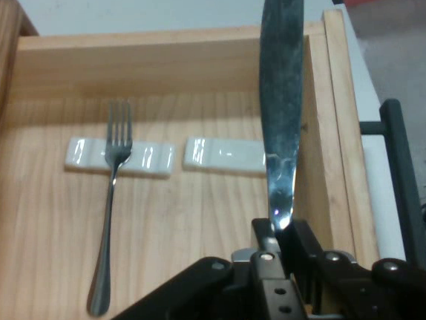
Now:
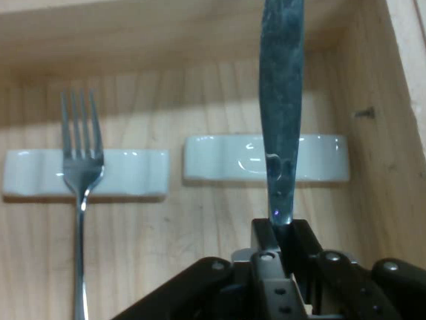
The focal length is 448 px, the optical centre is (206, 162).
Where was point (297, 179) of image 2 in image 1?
[259, 170]
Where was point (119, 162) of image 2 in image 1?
[141, 150]
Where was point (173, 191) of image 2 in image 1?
[175, 173]
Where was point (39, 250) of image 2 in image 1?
[83, 203]
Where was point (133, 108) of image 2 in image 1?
[155, 118]
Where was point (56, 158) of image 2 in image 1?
[101, 144]
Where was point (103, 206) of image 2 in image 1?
[128, 179]
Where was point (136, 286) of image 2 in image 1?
[143, 231]
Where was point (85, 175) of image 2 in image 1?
[119, 156]
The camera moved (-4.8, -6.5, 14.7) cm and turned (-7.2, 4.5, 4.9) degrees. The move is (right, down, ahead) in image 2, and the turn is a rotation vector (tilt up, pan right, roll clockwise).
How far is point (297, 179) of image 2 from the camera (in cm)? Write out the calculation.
In image 1: (259, 170)
Lens distortion: small
Without the rotation = (259, 170) rotated by (7.2, -4.5, -4.9) degrees = (222, 111)
Shift in x = 222 - 297 = -75 px
Pixels from centre = 222 - 206 = 16 px
Depth = (focal length * move right - pixels from centre * move ahead) / shift = (448 * (-4.8) - 16 * 14.7) / (-75) = (-2150.4 - 235.2) / (-75) = -2385.6 / (-75) = 31.8 cm
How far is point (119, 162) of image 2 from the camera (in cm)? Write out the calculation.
In image 1: (141, 150)
Lens distortion: small
Without the rotation = (141, 150) rotated by (7.2, -4.5, -4.9) degrees = (100, 100)
Shift in y = 100 - 162 = -62 px
Pixels from centre = 100 - 162 = -62 px
Depth = (focal length * move down - pixels from centre * move ahead) / shift = (448 * (-6.5) - (-62) * 14.7) / (-62) = (-2912 - (-911.4)) / (-62) = -2000.6 / (-62) = 32.3 cm
